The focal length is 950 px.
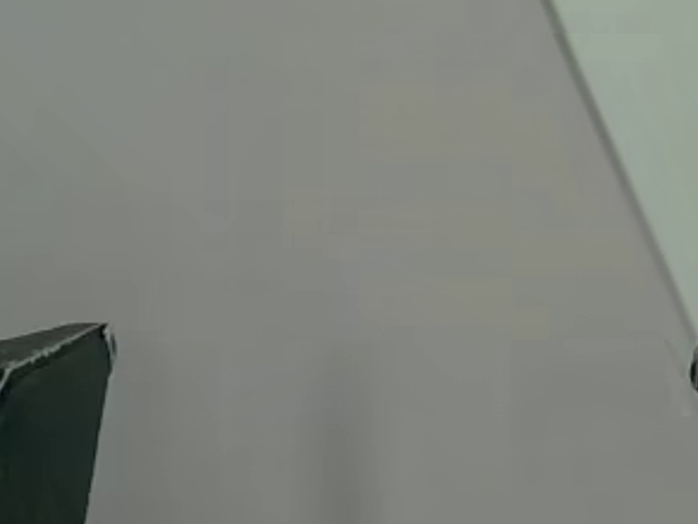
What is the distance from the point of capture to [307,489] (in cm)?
15.4

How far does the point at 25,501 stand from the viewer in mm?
74

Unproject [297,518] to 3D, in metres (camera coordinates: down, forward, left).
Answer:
(0.041, 0.150, 0.008)

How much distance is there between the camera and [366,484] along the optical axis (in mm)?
163

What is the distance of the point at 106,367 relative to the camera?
10.2cm

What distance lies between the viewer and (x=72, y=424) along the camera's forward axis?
8.8cm

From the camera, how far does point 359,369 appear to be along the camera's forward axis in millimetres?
169

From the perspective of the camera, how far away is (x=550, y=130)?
0.224 m

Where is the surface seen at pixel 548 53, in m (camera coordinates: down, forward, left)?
(-0.050, 0.231, -0.049)

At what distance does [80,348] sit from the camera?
94 millimetres

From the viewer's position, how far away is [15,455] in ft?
0.236
